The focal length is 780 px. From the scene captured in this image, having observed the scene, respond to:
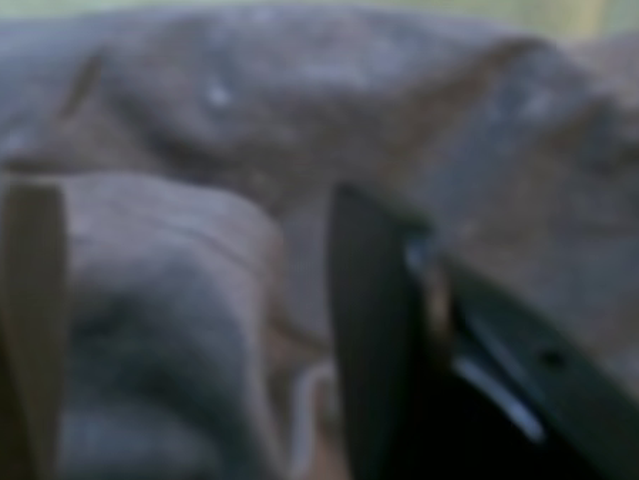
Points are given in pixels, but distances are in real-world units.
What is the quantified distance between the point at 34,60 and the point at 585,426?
0.140 m

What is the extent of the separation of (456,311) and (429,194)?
9.3 cm

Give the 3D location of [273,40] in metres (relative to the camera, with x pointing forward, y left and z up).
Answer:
(0.183, 0.011, 0.045)

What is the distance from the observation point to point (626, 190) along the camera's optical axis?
6.53 inches

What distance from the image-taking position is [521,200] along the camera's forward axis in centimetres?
17.1

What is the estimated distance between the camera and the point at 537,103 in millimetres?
172

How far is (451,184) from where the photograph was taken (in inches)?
6.96

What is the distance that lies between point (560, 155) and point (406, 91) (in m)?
0.034

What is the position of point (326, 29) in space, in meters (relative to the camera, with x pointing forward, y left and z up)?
(0.185, -0.001, 0.048)

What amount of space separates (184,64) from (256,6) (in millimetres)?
26

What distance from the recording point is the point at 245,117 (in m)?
0.176

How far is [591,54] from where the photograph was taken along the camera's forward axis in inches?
6.96

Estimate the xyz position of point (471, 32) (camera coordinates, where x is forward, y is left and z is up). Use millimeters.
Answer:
(180, -32, 44)

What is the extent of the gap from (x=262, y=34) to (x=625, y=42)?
0.077 metres

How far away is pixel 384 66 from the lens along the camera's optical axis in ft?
0.588

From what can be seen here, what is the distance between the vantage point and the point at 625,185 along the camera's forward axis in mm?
166

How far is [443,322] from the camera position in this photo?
87 millimetres

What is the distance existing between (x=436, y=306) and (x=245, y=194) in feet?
0.296
